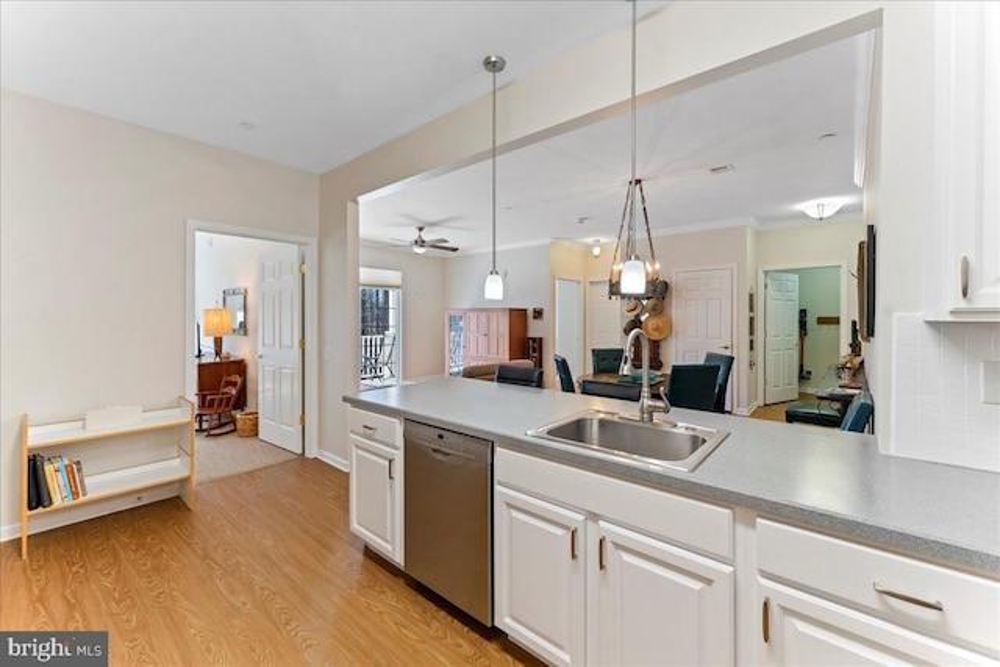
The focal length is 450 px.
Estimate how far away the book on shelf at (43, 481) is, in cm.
255.3
